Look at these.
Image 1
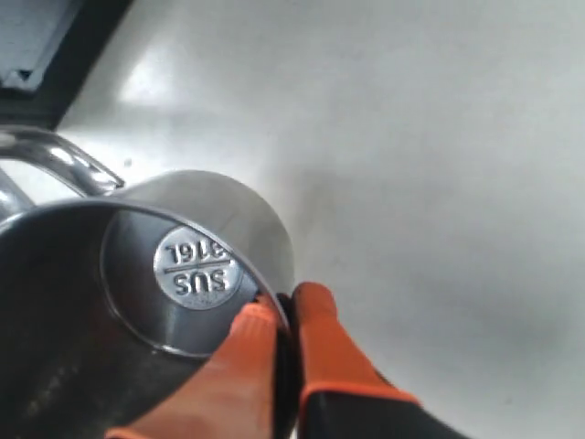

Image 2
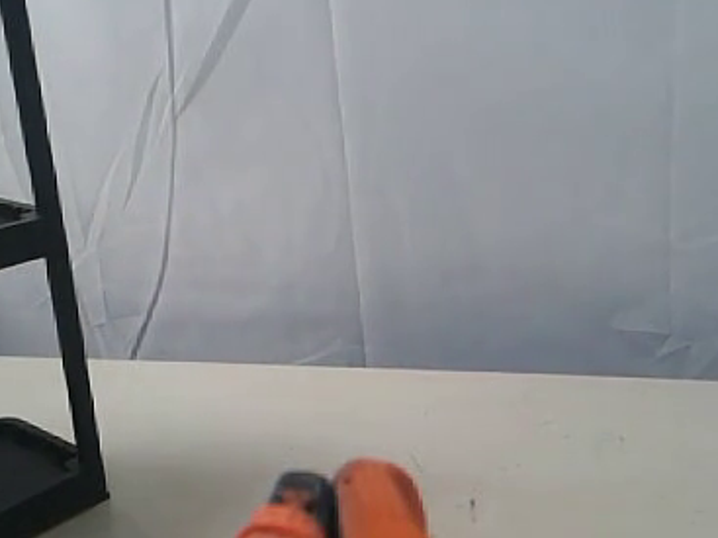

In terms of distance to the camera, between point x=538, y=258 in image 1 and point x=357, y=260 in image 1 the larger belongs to point x=357, y=260 in image 1.
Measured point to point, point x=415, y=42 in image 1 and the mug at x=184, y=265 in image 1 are 112mm apart.
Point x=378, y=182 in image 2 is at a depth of 704mm.
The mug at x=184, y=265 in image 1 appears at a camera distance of 147mm.
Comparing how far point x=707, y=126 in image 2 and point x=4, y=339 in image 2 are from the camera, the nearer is point x=707, y=126 in image 2.
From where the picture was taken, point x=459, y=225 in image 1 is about 167mm away.
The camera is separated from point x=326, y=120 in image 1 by 182mm.
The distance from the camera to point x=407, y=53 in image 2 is 670mm.
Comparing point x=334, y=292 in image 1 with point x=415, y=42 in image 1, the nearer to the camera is point x=415, y=42 in image 1.
